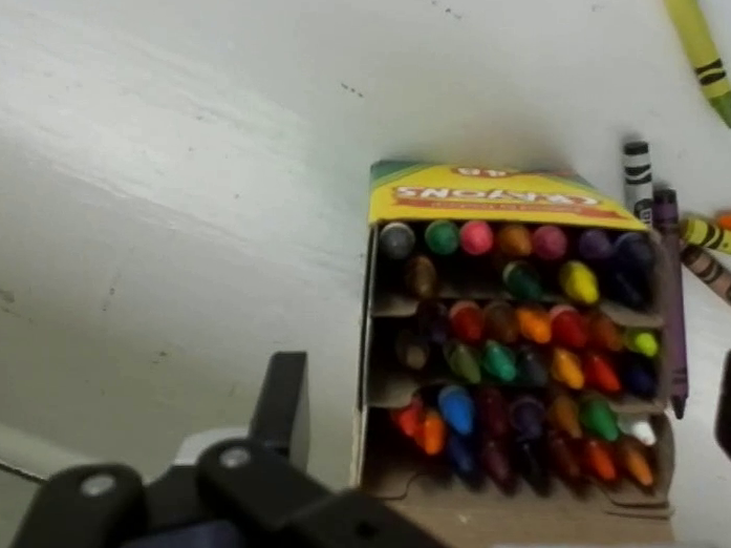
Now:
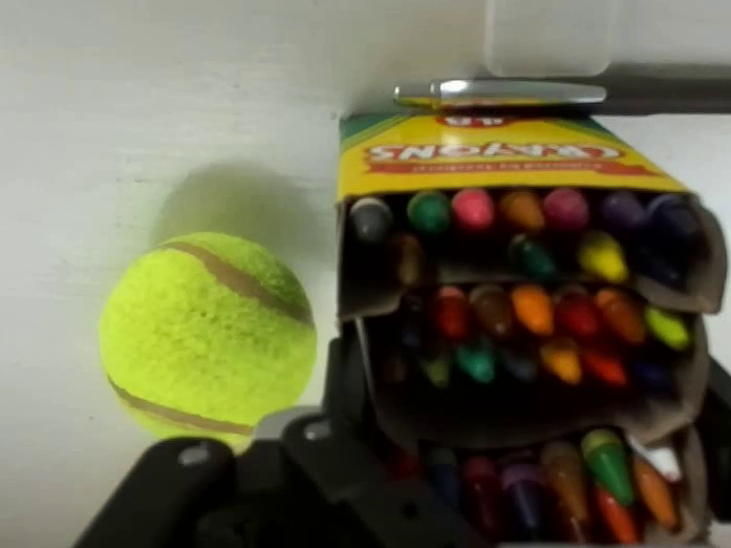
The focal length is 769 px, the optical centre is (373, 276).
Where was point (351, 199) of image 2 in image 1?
moved
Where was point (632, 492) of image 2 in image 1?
moved
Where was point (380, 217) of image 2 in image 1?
moved
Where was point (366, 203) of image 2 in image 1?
moved
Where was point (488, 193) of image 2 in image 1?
moved
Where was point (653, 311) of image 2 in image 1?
moved
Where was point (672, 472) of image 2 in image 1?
moved
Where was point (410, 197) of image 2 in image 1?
moved
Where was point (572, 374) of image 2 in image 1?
moved
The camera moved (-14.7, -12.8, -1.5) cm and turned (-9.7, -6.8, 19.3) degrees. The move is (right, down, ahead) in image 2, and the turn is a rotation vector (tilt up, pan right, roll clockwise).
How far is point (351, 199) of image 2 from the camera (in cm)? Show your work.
In image 1: it moved, so can't triangulate
Depth ≈ 15.4 cm
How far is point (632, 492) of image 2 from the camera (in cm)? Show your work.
In image 1: it moved, so can't triangulate
Depth ≈ 13.9 cm
